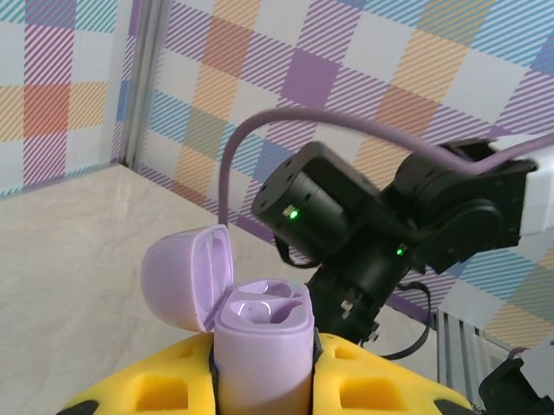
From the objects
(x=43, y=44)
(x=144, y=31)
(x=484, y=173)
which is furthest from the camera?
(x=144, y=31)

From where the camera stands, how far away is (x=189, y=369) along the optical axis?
0.228ft

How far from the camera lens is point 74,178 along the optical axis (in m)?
0.71

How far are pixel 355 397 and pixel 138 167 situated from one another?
2.894 feet

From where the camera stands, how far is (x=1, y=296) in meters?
0.42

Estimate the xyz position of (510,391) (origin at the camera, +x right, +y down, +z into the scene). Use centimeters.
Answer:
(23.8, 18.8, 38.7)

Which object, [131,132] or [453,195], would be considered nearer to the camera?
[453,195]

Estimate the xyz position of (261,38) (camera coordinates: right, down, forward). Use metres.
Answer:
(-0.029, -0.308, 0.697)

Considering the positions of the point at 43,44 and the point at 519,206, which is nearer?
the point at 519,206

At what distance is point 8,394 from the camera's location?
0.34 meters

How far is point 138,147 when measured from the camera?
85.3 centimetres

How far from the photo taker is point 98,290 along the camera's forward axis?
1.585 ft

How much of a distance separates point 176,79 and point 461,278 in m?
0.68

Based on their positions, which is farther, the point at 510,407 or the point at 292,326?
the point at 510,407

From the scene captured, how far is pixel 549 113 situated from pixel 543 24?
12.5 centimetres

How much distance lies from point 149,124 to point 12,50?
0.33 meters

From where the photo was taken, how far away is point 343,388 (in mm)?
67

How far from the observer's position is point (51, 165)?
0.68 m

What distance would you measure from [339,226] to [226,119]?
1.864 ft

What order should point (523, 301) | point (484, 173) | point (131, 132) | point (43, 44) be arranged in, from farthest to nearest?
point (131, 132), point (523, 301), point (43, 44), point (484, 173)

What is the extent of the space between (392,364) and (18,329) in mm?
457

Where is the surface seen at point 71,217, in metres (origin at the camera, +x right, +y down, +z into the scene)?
(-0.331, 0.016, 0.594)

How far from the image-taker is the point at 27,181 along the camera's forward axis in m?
0.64
